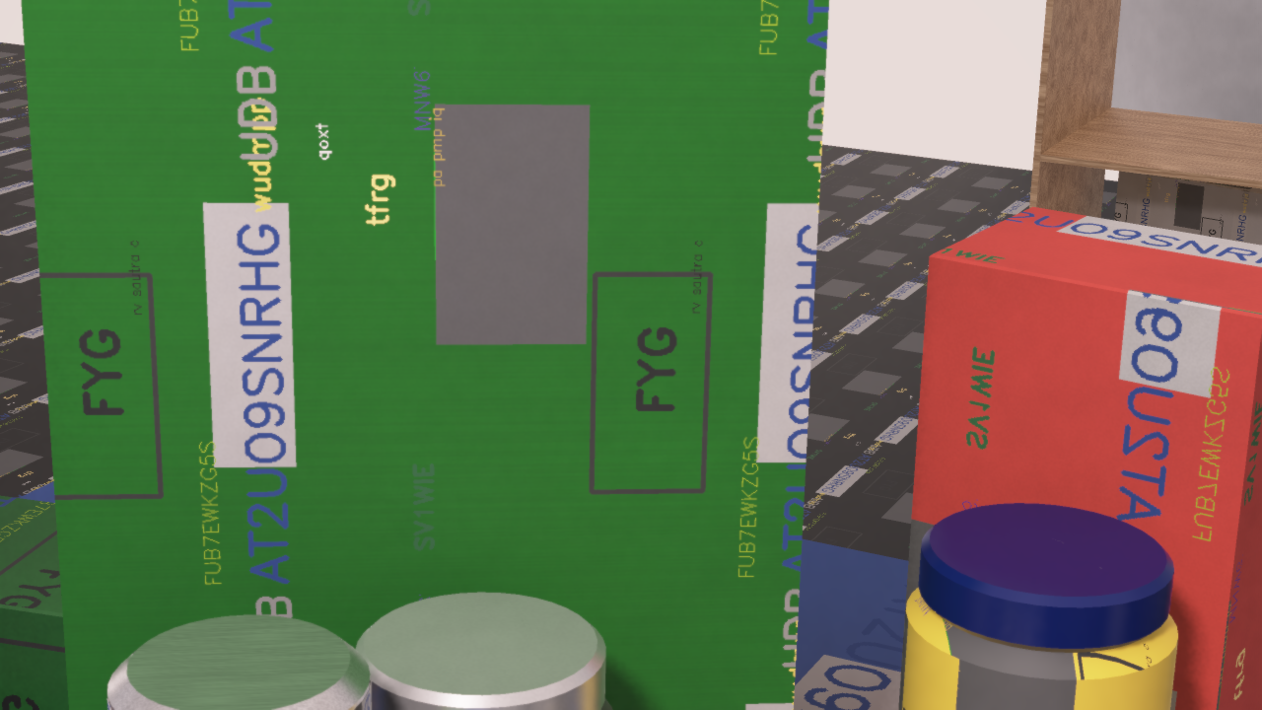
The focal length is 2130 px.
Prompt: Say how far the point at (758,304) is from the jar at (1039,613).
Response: Roughly 10.2 cm.

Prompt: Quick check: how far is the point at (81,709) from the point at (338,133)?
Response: Roughly 16.0 cm.

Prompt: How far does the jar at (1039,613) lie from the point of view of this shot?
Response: Roughly 51.7 cm.

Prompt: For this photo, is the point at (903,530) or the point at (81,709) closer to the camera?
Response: The point at (81,709).

